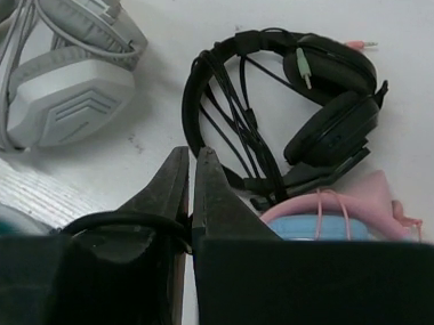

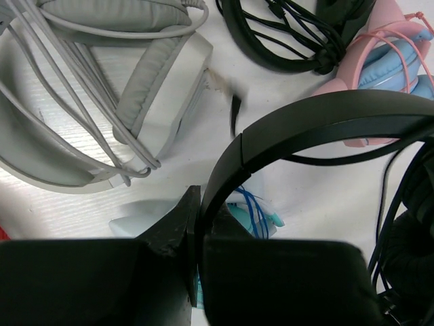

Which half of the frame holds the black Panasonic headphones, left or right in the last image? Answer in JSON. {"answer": "right"}
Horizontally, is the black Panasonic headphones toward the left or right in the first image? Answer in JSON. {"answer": "right"}
